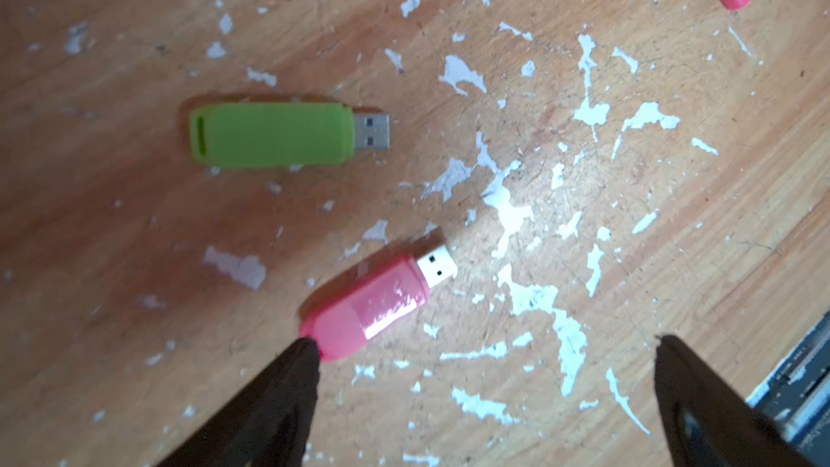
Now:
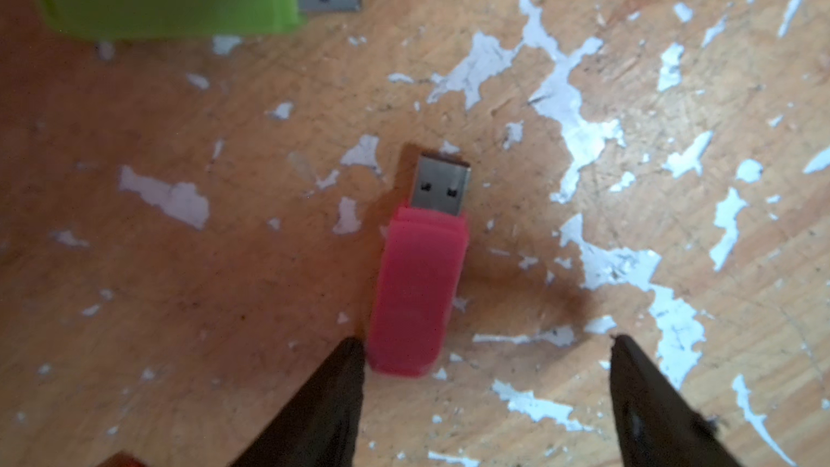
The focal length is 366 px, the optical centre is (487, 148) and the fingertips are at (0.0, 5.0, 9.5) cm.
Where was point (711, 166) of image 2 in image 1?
[583, 231]
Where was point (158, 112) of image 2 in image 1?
[242, 208]
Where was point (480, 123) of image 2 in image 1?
[451, 210]
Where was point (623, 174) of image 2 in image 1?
[534, 238]
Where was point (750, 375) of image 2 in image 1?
[616, 368]
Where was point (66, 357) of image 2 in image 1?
[121, 402]
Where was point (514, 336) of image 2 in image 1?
[467, 353]
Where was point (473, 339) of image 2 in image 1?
[440, 357]
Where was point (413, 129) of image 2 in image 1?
[410, 215]
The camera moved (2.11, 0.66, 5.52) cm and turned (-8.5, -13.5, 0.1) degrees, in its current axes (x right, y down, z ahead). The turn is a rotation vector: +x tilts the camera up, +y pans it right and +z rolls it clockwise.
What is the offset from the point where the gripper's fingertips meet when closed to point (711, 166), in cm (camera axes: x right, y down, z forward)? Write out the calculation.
In image 1: (583, 231)
Lens distortion: small
Without the rotation = (583, 231) rotated by (8.5, 13.5, -0.1) degrees = (680, 180)
Disparity in x = 680 − 711 = -31 px
Pixels from centre = 680 − 487 = 193 px
Depth = (focal length × move right − pixels from centre × move ahead) / disparity = (366 × 2.11 − 193 × 5.52) / (-31) = (772.26 − 1065.36) / (-31) = -293.1 / (-31) = 9.5 cm
Right of the camera = (x − centre x) × depth / focal length = (711 − 487) × 9.5 / 366 = 5.8 cm
Down from the camera = (y − centre y) × depth / focal length = (166 − 148) × 9.5 / 366 = 0.5 cm
Offset = (right, down, depth) − fingertips = (5.8, 0.5, 9.5) − (0.0, 5.0, 9.5) = (5.8, -4.5, 0.0) cm
Would the fingertips close on that exact spot? no
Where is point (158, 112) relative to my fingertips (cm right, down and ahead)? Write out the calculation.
In image 1: (242, 208)
Lens distortion: small
Without the rotation = (242, 208) rotated by (8.5, 13.5, -0.1) degrees = (354, 150)
Disparity in x = 354 − 158 = 196 px
Pixels from centre = 354 − 487 = -133 px
Depth = (focal length × move right − pixels from centre × move ahead) / disparity = (366 × 2.11 − (-133) × 5.52) / 196 = (772.26 − (-734.16)) / 196 = 1506.42 / 196 = 7.7 cm
Right of the camera = (x − centre x) × depth / focal length = (158 − 487) × 7.7 / 366 = -6.9 cm
Down from the camera = (y − centre y) × depth / focal length = (112 − 148) × 7.7 / 366 = -0.8 cm
Offset = (right, down, depth) − fingertips = (-6.9, -0.8, 7.7) − (0.0, 5.0, 9.5) = (-6.9, -5.8, -1.8) cm
Would the fingertips close on that exact spot? no
